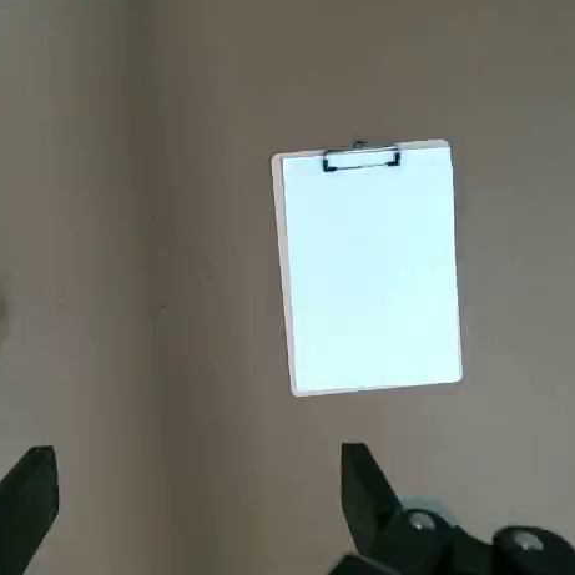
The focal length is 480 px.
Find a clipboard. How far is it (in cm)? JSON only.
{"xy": [366, 212], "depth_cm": 61.1}
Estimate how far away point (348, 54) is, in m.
0.60
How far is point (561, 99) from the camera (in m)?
0.60
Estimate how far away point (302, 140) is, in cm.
60.5
